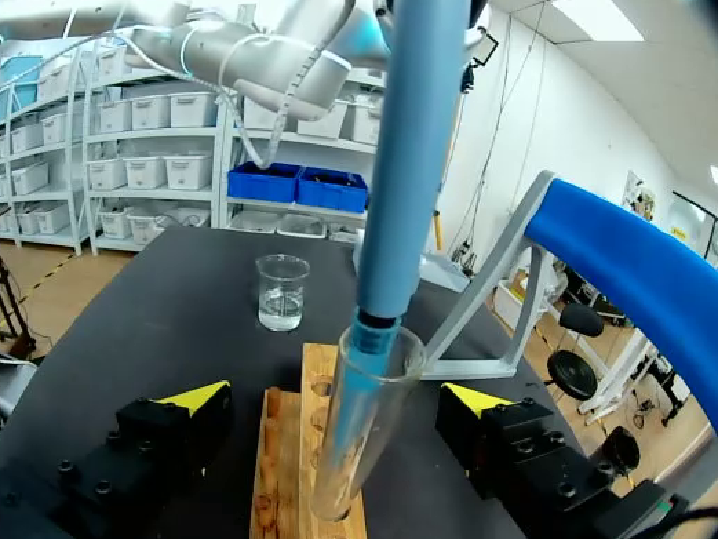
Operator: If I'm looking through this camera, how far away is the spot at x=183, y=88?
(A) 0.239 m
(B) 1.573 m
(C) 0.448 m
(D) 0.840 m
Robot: (B)
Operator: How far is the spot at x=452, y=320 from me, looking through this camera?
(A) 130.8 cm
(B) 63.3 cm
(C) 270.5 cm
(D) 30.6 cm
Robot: (D)
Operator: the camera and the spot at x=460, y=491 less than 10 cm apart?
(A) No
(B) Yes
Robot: (A)
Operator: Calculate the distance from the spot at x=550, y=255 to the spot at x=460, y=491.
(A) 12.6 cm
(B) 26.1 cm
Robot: (B)
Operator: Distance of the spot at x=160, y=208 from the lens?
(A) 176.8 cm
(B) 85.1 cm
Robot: (A)
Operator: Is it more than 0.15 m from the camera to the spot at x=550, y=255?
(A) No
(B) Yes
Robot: (B)
